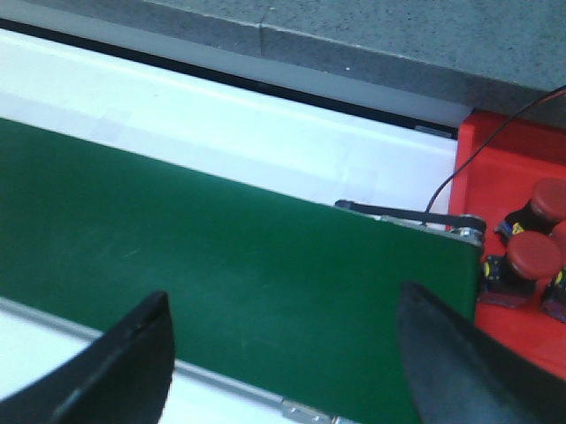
- Tell me how far it is between the spot at [208, 84] and the spot at [42, 137]. Measure in cm.
= 19.7
- Guess how far the spot at [42, 137] is from the lens. Measure in cm.
= 38.0
- Camera-wise, the spot at [243, 341] or the spot at [171, 380], which is closer?
= spot at [171, 380]
- Compute the depth of the spot at [546, 102] in camera coordinates. Measure in cm.
= 38.3
- From the camera's point of view, how much farther is the spot at [208, 84] than the spot at [156, 173] in cm?
= 15.2
- Estimate the distance between the camera and the spot at [65, 400]. Measure in cm.
= 6.8
- How far off is the spot at [156, 173] from the spot at [171, 380] in cm?
= 27.2
